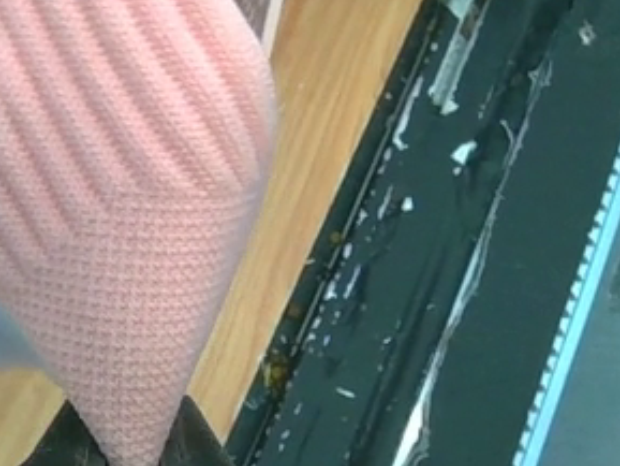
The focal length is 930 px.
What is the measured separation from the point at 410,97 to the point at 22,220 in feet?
1.375

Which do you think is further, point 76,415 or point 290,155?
point 290,155

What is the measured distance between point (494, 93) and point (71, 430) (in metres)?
0.448

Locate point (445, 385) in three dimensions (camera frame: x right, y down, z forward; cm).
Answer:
(6.4, 7.5, 46.9)

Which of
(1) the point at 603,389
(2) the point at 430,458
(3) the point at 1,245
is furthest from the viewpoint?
(1) the point at 603,389

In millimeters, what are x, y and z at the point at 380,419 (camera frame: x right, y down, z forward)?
(32, 90, 454)

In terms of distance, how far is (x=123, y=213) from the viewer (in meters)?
0.110

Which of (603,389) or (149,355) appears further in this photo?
(603,389)

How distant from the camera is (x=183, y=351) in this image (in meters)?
0.116

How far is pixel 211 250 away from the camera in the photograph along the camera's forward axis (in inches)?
4.58

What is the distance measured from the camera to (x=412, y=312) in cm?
47.7

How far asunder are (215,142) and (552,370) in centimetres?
40.6

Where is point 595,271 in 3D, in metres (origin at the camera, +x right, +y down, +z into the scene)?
(0.145, 0.021, 0.514)

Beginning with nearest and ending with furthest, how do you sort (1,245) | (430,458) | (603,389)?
(1,245)
(430,458)
(603,389)

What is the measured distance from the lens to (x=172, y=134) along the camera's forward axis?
109 mm

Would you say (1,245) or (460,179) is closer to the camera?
(1,245)

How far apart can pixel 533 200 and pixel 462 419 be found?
125mm

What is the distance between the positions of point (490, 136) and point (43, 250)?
432 millimetres

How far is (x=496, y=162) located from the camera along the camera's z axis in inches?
20.36

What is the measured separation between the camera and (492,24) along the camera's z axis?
0.543 metres

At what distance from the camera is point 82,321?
11.1cm

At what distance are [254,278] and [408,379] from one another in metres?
0.090

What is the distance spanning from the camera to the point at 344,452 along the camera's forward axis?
0.444 meters
